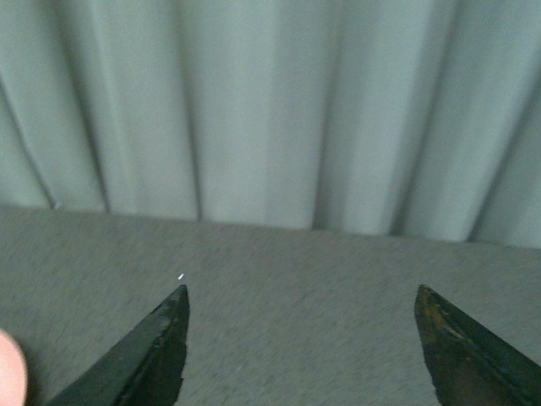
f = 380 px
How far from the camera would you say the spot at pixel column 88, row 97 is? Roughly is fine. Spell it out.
four hundred eighty-four millimetres
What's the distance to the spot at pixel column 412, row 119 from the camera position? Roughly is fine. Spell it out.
four hundred sixty-four millimetres
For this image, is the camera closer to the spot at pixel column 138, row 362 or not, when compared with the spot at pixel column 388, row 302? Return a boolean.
true
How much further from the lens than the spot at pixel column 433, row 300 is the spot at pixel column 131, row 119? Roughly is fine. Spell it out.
three hundred eighty-two millimetres
